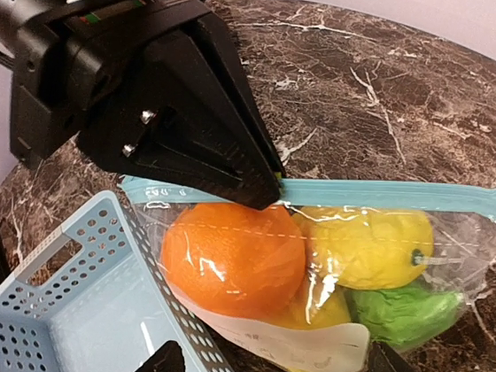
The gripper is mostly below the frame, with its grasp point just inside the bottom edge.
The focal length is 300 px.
1. How far should I advance the hand so its fingertips are level with the white label @ (333,351)? A rough figure will do.
3cm.
2. Where is the round orange @ (235,257) relative to my fingertips, in my own frame? A rough figure will do.
Left: 2cm; up: 1cm; forward: 4cm.
3. What distance separates the green pod @ (402,317) from the camera? A rough figure will do.
12cm.
4. How much does the wrist need to advance for the fingertips to be even with the light blue basket @ (80,332)? A rough figure will do.
11cm.
5. What's the sideways correction so the jaws line up with the light blue basket @ (80,332)? A rough figure will do.
Left: 21cm.
